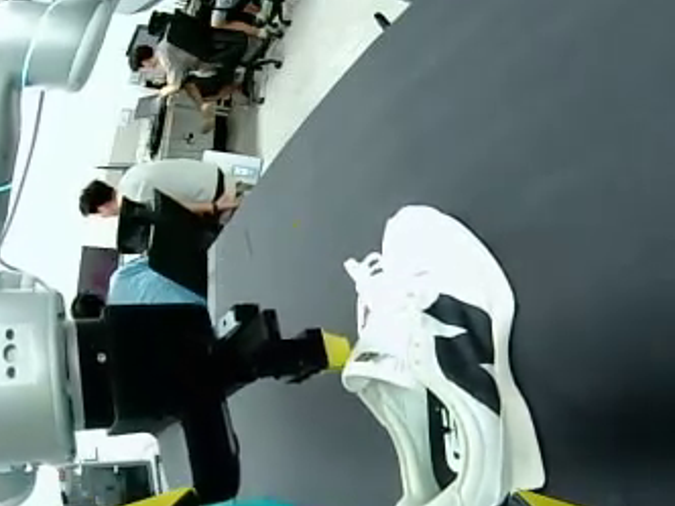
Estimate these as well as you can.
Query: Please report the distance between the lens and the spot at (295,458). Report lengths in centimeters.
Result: 63.3cm
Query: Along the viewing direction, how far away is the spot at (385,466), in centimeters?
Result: 44.8cm
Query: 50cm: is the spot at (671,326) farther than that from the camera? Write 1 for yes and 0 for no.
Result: 0
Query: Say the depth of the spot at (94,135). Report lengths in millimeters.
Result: 3373mm
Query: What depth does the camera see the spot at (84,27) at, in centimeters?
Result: 43.4cm
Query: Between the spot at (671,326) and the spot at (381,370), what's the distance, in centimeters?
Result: 21.5cm
